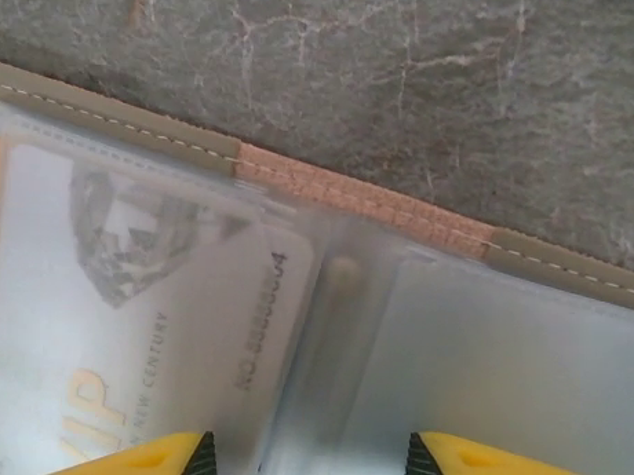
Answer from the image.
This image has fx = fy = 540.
How far are the point at x=313, y=53 and the point at x=430, y=470 from each other? Report lengths in meters. Tell me briefly.
~0.067 m
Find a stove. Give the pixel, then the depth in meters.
I can't see the stove here.
does the whitish credit card at x=112, y=326 exceed 0.2 m in distance from the camera
Yes or no?
no
